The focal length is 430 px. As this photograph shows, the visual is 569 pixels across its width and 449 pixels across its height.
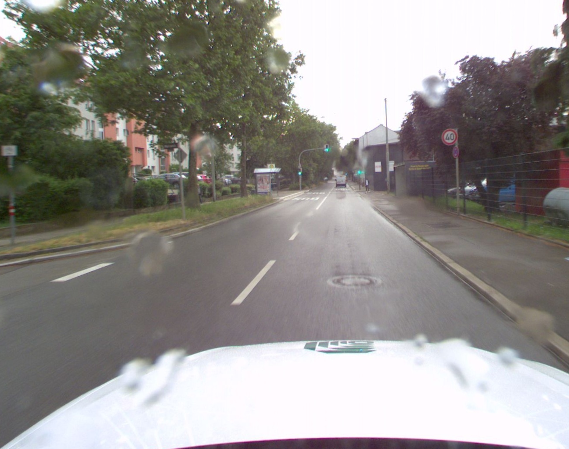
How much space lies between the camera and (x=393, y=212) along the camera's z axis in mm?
18266

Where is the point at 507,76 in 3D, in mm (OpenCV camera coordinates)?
(8069, -5261, 14059)

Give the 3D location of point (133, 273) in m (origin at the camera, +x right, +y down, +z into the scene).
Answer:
(-2.56, 0.80, 7.90)

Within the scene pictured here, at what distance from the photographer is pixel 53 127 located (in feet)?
71.1

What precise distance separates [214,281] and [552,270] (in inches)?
202

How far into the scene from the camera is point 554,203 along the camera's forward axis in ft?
41.1

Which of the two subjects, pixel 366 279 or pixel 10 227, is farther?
pixel 10 227

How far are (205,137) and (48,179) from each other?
8.16 meters

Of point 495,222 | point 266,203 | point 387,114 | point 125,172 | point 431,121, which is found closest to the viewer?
point 495,222

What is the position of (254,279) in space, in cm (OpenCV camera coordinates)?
(-43, 85, 708)

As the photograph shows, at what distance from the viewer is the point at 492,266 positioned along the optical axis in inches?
255

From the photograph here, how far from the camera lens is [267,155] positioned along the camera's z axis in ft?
229

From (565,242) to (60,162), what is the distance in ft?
68.2

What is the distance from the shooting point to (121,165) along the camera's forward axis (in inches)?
998

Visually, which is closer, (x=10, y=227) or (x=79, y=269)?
(x=79, y=269)

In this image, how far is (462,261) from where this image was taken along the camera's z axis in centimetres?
717

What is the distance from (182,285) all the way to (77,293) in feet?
4.75

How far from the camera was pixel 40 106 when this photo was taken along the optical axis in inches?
920

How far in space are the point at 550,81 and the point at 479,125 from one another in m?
7.55

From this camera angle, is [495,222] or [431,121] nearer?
[495,222]

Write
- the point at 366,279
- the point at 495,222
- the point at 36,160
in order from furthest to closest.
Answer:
1. the point at 36,160
2. the point at 495,222
3. the point at 366,279

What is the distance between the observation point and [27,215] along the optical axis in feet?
57.8

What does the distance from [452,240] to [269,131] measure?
22.8 m
